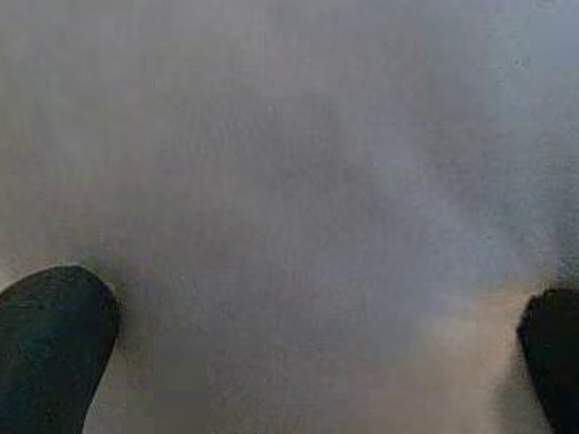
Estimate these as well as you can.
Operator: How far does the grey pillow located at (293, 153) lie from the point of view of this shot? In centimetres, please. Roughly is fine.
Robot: 10 cm.
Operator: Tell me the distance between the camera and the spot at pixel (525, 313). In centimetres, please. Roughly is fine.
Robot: 9 cm.
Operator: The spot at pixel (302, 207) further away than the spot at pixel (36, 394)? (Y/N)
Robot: Y.
